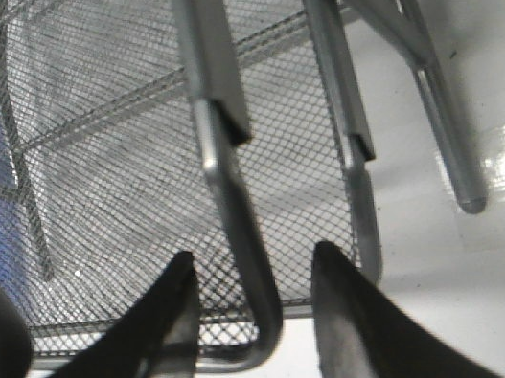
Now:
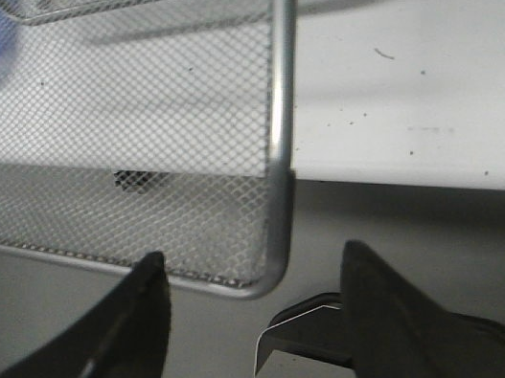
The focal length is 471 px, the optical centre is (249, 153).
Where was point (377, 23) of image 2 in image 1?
[432, 314]
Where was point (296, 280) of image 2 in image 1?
out of view
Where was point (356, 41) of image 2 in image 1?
hidden
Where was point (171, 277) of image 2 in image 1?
on the gripper
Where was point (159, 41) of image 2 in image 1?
hidden
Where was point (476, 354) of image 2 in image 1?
on the gripper
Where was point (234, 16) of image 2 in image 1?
hidden
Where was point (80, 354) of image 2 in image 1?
on the gripper
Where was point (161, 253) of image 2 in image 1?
on the gripper
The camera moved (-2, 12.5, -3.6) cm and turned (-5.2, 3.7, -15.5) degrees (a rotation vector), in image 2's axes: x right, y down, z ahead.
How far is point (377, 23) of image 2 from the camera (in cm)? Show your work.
Same point in image 1: (432, 314)
Lens distortion: small
Without the rotation = (432, 314) rotated by (5.2, -3.7, 15.5) degrees = (352, 302)
Disparity in y = 302 - 23 = 279 px
Pixels from centre = 302 - 153 = 149 px
Depth = (focal length * move down - pixels from centre * move ahead) / disparity = (471 * 12.5 - 149 * (-3.6)) / 279 = (5887.5 - (-536.4)) / 279 = 6423.9 / 279 = 23.0 cm
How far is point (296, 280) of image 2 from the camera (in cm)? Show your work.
Same point in image 1: out of view, so can't triangulate
Estimated depth ~ 100.3 cm
